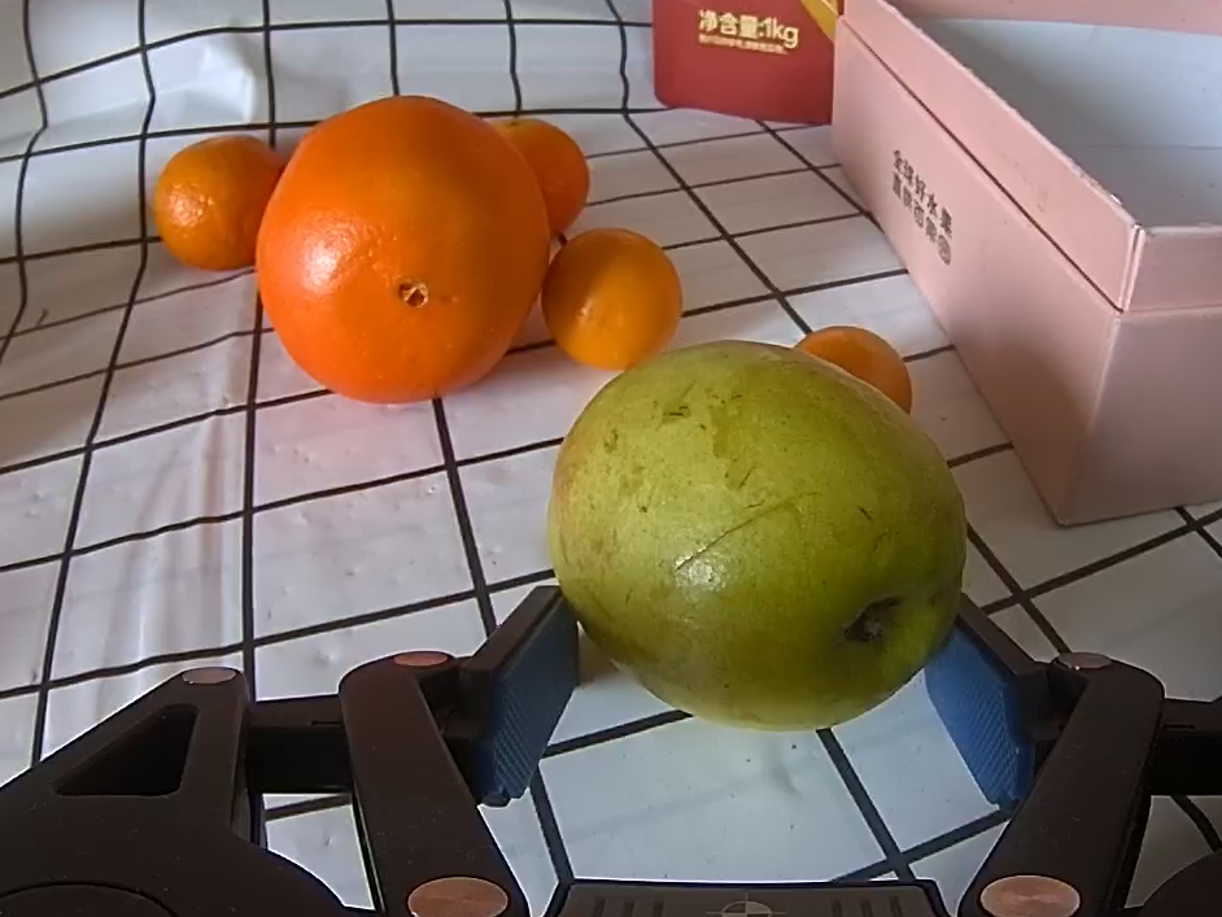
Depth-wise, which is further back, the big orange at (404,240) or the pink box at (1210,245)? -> the big orange
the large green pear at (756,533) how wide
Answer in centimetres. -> 5.5 cm
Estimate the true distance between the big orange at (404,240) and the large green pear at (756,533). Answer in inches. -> 4.2 in
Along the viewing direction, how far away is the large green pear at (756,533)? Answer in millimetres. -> 113 mm
